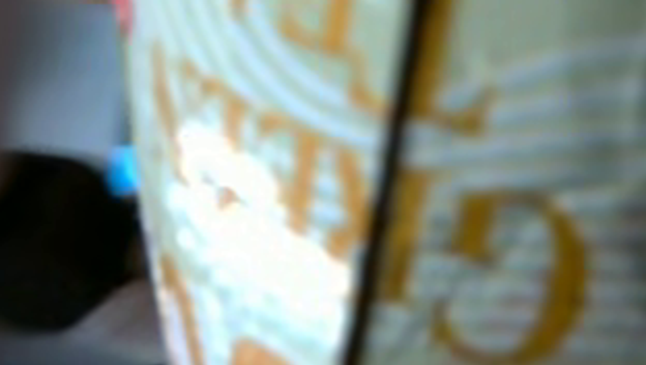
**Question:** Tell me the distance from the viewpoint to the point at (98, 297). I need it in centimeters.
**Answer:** 42.8 centimeters.

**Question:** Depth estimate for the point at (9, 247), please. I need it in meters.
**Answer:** Close to 0.401 meters.

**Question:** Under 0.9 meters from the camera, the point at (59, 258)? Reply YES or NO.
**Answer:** YES

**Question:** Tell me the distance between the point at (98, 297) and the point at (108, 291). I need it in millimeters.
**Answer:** Straight line: 7 millimeters.

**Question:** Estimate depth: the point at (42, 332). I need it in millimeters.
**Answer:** Depth: 439 millimeters.

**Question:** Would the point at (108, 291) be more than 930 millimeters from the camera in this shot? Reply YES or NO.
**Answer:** NO

